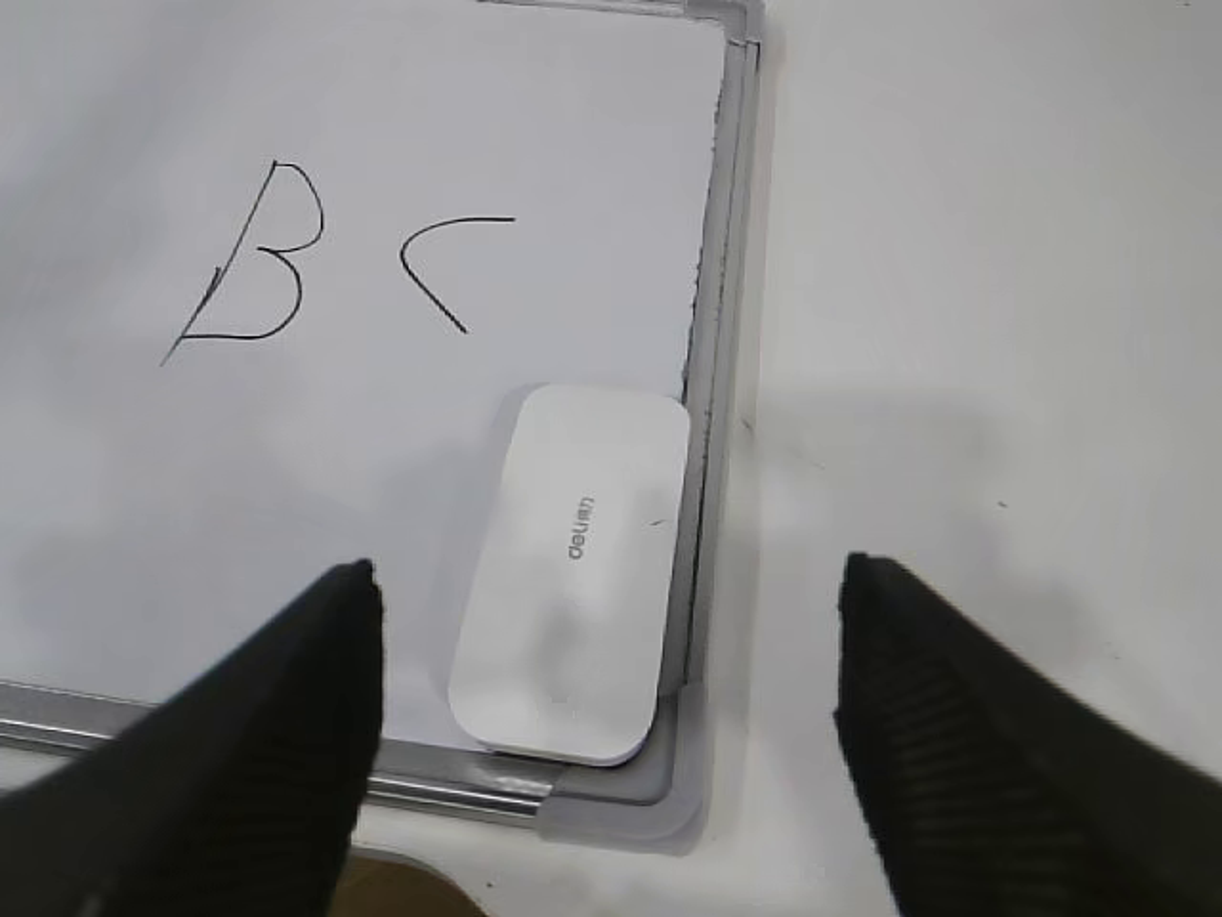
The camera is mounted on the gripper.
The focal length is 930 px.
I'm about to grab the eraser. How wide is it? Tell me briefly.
6.1 cm
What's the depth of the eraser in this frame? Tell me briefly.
About 29.5 cm from the camera.
